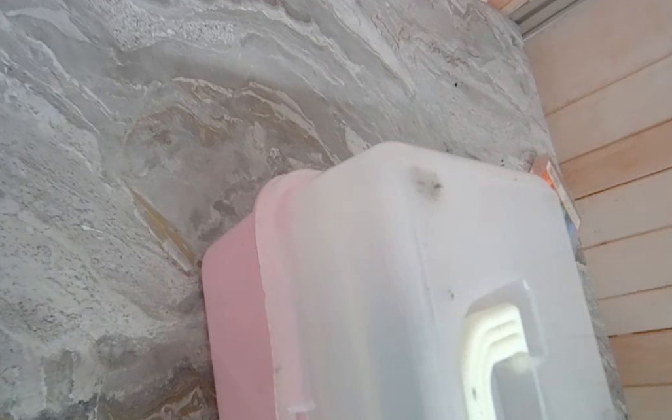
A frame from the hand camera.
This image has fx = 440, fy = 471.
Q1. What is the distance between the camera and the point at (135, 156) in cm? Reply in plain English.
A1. 22.3 cm, roughly.

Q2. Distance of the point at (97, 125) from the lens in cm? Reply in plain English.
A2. Around 21.4 cm.

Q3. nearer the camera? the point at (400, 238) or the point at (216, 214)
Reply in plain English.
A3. The point at (400, 238), by the look of it.

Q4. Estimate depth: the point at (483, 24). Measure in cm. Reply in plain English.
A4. It's roughly 62.7 cm from the lens.

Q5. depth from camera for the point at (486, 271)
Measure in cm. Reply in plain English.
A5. It's roughly 17.5 cm from the lens.

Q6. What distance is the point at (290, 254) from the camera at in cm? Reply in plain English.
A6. The point at (290, 254) sits about 15.7 cm away.

